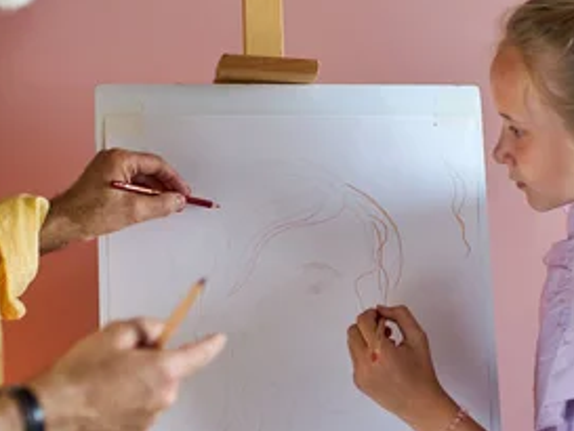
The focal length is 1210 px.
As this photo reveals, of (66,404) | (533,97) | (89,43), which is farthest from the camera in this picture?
(89,43)

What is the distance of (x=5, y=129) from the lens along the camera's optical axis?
67.3 inches

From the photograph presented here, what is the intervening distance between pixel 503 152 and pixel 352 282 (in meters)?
0.25

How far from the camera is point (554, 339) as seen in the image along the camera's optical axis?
148 cm

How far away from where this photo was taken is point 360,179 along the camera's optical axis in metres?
1.50

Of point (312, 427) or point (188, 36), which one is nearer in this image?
point (312, 427)

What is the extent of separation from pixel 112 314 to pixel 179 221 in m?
0.13

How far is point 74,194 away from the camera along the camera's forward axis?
1405mm

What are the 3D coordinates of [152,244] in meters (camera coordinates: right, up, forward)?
(-0.16, -0.03, 1.43)

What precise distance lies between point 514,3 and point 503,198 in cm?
30

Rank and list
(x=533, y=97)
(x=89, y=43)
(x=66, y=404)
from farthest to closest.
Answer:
(x=89, y=43) → (x=533, y=97) → (x=66, y=404)

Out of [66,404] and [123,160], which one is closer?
[66,404]

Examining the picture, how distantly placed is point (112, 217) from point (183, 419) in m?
0.25

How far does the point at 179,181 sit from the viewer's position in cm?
143

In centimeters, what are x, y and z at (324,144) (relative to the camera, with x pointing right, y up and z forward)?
(5, 9, 149)

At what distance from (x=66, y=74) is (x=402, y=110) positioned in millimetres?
504

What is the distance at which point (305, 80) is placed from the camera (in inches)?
58.3

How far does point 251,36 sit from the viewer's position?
1.50 m

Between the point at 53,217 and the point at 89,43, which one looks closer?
the point at 53,217

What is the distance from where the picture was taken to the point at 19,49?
1.71 m

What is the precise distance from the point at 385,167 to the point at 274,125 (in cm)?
15

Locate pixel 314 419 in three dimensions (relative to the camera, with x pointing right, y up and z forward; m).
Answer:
(0.03, -0.25, 1.47)

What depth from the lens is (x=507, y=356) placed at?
1854 mm
